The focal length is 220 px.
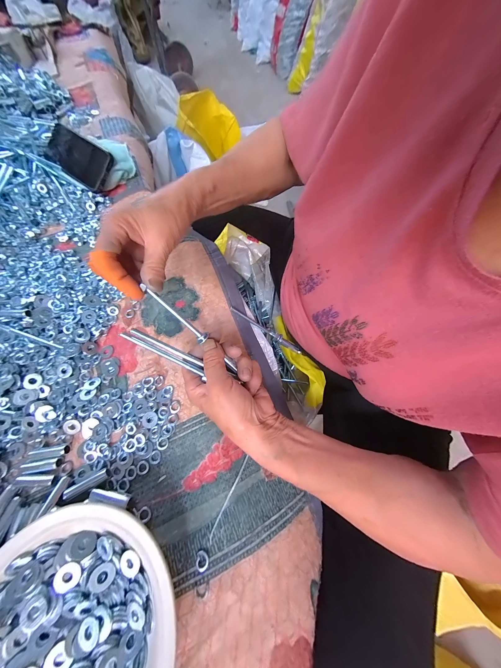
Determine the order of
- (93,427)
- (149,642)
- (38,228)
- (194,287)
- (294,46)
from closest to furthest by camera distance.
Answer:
(149,642) < (93,427) < (194,287) < (38,228) < (294,46)

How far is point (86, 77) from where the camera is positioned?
2.088ft

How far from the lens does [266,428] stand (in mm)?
214

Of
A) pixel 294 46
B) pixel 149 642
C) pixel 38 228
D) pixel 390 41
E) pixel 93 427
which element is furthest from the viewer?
pixel 294 46

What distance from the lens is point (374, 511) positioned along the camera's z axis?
19.7cm

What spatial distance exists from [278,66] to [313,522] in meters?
2.71

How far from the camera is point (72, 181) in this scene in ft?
1.37

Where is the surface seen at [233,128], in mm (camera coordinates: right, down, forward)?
(-72, -878, 943)

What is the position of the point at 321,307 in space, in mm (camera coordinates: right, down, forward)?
(90, -34, 282)

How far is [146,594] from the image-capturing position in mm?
181

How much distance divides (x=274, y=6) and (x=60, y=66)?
6.684 ft

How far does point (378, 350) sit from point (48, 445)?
1.247 ft

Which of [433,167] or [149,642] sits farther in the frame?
[149,642]

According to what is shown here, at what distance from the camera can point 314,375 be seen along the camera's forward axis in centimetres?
34.9

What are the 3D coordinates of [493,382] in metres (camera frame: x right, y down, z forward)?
(0.172, 0.034, 0.156)

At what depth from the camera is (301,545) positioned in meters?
0.22

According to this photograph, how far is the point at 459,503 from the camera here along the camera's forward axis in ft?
0.65

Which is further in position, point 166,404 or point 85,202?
point 85,202

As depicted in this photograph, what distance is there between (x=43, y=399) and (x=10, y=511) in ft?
0.37

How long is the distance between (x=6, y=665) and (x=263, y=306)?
0.47 meters

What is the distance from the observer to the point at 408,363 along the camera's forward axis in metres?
0.19

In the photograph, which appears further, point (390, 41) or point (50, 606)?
point (50, 606)

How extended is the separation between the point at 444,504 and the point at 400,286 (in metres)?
0.20
